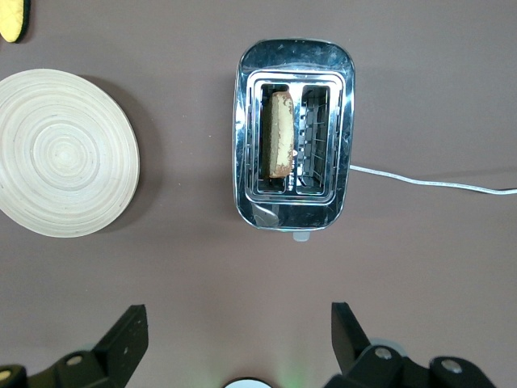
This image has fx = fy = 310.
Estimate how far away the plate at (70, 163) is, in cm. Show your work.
Real size ~ 29.7 cm
Opposite edges: (69, 73), (69, 237)
Size in pixels = 237 - 73 = 164 px
Depth = focal length * real size / size in pixels = 310 * 29.7 / 164 = 56.1 cm
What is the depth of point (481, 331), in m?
0.650
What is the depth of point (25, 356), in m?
0.688
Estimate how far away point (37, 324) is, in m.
0.672
